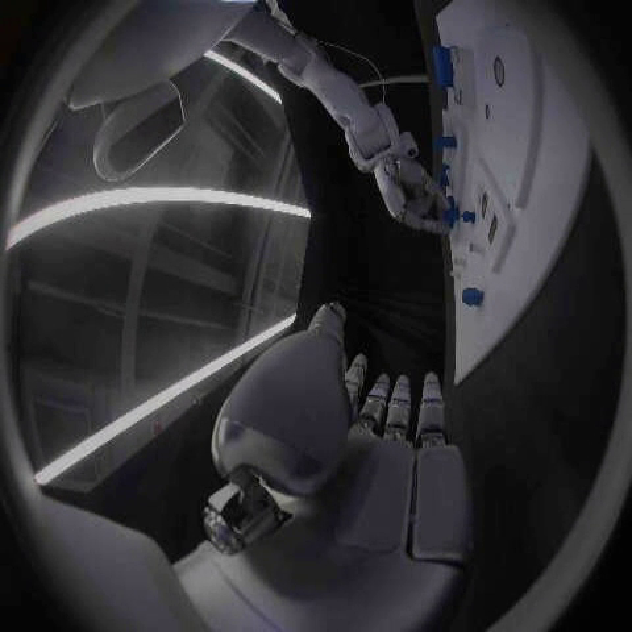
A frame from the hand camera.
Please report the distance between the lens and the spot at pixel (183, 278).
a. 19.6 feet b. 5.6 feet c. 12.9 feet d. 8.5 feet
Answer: b.
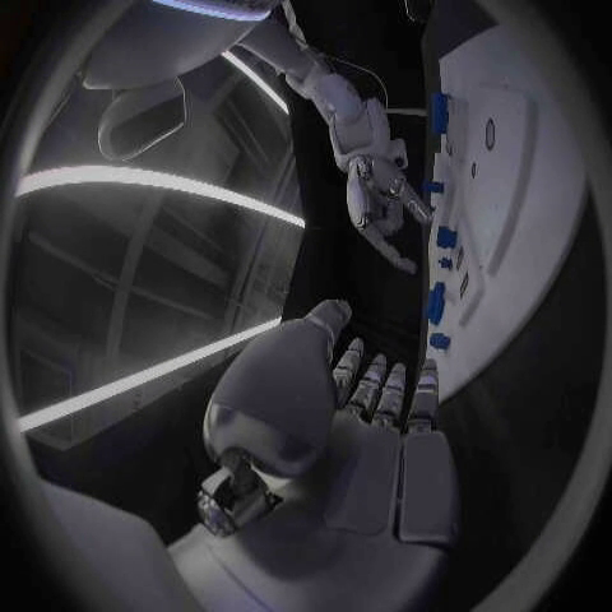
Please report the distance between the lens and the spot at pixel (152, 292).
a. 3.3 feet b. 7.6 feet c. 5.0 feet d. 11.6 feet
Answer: c.
